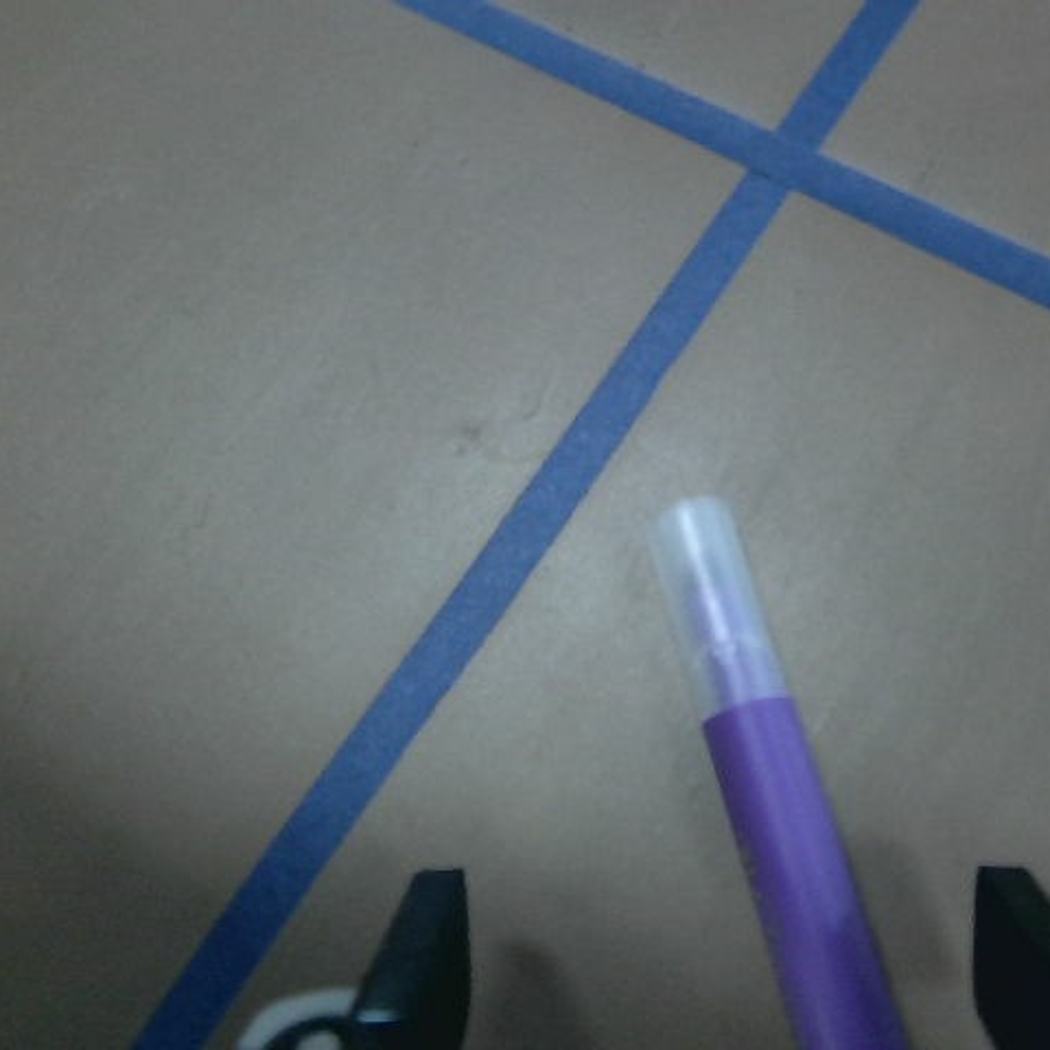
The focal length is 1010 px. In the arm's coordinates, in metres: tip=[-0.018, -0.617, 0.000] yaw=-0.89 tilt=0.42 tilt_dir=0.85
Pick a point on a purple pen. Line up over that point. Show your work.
Purple pen: pixel (836, 996)
Spot straight below the gripper: (729, 892)
Gap right in the image ≈ 0.016 m
Gap up in the image ≈ -0.015 m
Image right, in the arm's axes = (cos(yaw), sin(yaw)) = (cos(-0.89), sin(-0.89)) = (0.629, -0.777)
Image up, in the arm's axes = (-sin(yaw), cos(yaw)) = (0.777, 0.629)
Move = gap right × image right + gap up × image up = 0.016 × (0.629, -0.777) + (-0.015) × (0.777, 0.629) = (-0.002, -0.022) m
New position = tip + move = (-0.018, -0.617) + (-0.002, -0.022) = (-0.020, -0.639) m
Length of the move = √((-0.002)² + (-0.022)²) = 0.022 m
Already lined up (within 0.02 m)? 0.022 ≥ 0.02, so no
